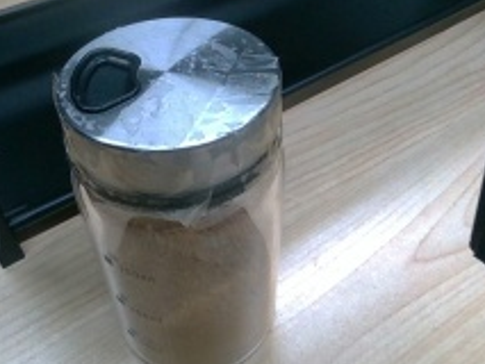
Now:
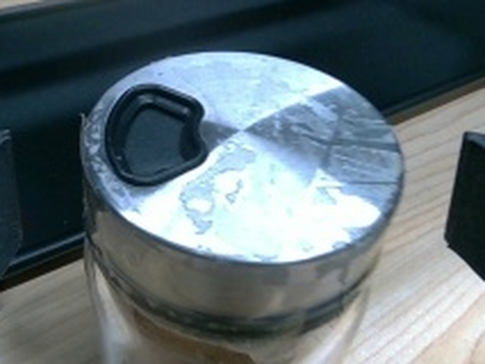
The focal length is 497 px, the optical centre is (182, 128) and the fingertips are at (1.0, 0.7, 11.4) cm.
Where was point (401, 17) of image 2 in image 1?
out of view
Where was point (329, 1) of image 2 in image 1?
out of view
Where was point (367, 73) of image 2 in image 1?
[332, 30]
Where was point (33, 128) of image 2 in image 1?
[41, 110]
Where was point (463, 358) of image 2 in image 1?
[408, 255]
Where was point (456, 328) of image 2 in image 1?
[404, 233]
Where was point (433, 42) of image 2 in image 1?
out of view
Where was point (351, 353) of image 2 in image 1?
[314, 259]
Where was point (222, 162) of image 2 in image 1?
[150, 93]
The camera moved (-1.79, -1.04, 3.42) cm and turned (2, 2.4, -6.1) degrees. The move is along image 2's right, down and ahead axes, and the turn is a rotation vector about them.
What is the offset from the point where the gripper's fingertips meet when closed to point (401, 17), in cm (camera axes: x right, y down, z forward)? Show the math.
Same point in image 1: out of view, so can't triangulate
Depth by eye ≈ 31.9 cm
Right of the camera ≈ 14.2 cm
Down from the camera ≈ -7.2 cm
Offset = (right, down, depth) - fingertips = (14.2, -7.2, 31.9) - (1.0, 0.7, 11.4) = (13.2, -7.9, 20.5) cm
Between the fingers? no
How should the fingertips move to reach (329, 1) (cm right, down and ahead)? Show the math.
Same point in image 1: out of view, so can't triangulate
Depth by eye ≈ 33.4 cm
Right of the camera = (x - centre x) × depth / focal length = (329 - 182) × 33.4 / 497 = 9.9 cm
Down from the camera = (y - centre y) × depth / focal length = (1 - 128) × 33.4 / 497 = -8.5 cm
Offset = (right, down, depth) - fingertips = (9.9, -8.5, 33.4) - (1.0, 0.7, 11.4) = (8.9, -9.2, 22.0) cm
Between the fingers? no
